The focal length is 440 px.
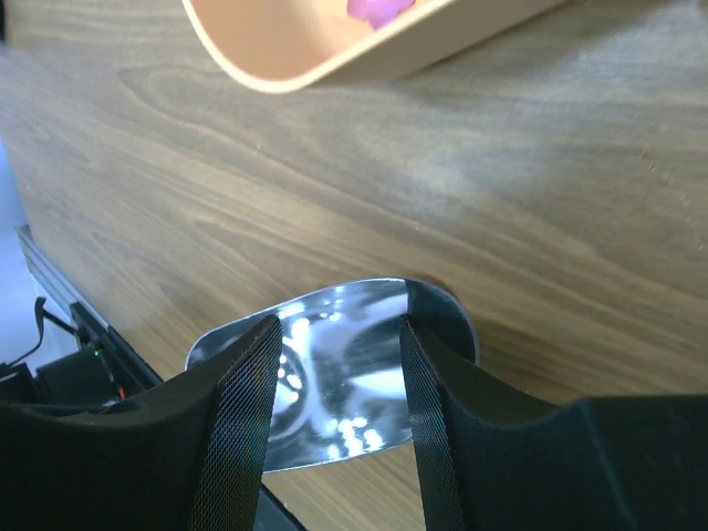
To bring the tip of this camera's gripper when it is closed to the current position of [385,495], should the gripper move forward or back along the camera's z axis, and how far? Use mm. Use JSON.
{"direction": "forward", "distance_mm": 53}

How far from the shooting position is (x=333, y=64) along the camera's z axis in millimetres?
87

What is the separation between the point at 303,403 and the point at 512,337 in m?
0.081

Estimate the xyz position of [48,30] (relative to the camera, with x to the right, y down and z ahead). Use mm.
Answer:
(-211, -162, 293)

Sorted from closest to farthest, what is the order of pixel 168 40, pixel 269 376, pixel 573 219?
1. pixel 573 219
2. pixel 269 376
3. pixel 168 40

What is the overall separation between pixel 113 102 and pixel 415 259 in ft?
0.744

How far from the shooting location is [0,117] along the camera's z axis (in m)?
0.462

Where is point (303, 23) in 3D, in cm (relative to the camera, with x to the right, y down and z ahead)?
(-1.6, -7.5, 13.3)

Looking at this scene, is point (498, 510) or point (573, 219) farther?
point (573, 219)

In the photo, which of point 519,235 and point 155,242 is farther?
point 155,242

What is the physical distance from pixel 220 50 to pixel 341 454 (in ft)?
0.454

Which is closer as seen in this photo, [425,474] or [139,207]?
[425,474]

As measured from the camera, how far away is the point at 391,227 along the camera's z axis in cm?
14.7

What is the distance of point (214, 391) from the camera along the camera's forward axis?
3.35 inches

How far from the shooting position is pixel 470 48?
0.363ft

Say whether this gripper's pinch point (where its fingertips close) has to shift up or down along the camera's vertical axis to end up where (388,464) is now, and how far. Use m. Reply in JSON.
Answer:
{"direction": "down", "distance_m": 0.068}

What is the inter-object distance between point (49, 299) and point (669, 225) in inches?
27.79

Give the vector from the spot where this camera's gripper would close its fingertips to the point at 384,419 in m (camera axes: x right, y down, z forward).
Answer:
(0.016, 0.035, 0.007)

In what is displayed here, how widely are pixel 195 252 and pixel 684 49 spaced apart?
0.765 feet

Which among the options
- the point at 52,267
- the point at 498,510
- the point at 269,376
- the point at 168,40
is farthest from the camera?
the point at 52,267

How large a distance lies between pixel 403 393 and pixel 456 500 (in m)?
0.083

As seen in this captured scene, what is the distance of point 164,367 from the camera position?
0.363m

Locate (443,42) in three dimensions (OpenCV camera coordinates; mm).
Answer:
(18, -48, 91)

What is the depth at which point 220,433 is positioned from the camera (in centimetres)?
8.6

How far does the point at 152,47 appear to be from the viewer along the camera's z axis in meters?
0.211

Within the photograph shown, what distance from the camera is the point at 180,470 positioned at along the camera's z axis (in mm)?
68

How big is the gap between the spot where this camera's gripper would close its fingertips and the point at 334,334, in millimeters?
8
